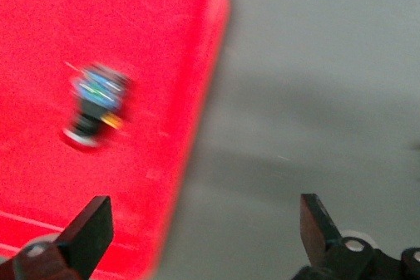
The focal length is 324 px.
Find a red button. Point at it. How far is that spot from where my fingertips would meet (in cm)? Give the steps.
Where the fingertips would meet: pixel (207, 216), depth ≈ 16.4 cm
Red button: pixel (96, 103), depth ≈ 28.3 cm
Forward = object depth - fingertip depth = 28.3 - 16.4 = 11.9 cm
Right of the fingertips ≈ -10.5 cm
Down from the fingertips ≈ -5.4 cm
Straight-line distance = √(forward² + right² + down²) = √(11.9² + (-10.5)² + (-5.4)²) = 16.8 cm
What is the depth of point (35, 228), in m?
0.34
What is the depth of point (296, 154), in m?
0.31
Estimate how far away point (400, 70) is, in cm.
28.5
